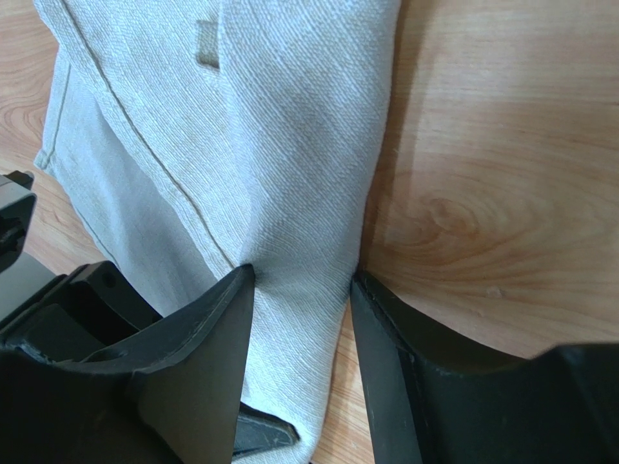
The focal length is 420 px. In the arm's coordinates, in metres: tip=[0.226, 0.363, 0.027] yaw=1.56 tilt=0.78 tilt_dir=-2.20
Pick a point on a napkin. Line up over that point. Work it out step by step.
Napkin: at (267, 125)
Going straight down, the gripper lands at: (305, 278)
Offset right in the image ≈ -0.012 m
Offset up in the image ≈ 0.054 m
Image right, in the arm's axes = (cos(yaw), sin(yaw)) = (cos(1.56), sin(1.56)) = (0.011, 1.000)
Image up, in the arm's axes = (-sin(yaw), cos(yaw)) = (-1.000, 0.011)
Move = offset right × image right + offset up × image up = -0.012 × (0.011, 1.000) + 0.054 × (-1.000, 0.011) = (-0.054, -0.011) m
Goal = tip + move = (0.226, 0.363) + (-0.054, -0.011) = (0.172, 0.352) m
Length of the move = √((-0.054)² + (-0.011)²) = 0.055 m
Lined up to begin with (within 0.02 m)? 0.055 ≥ 0.02, so no
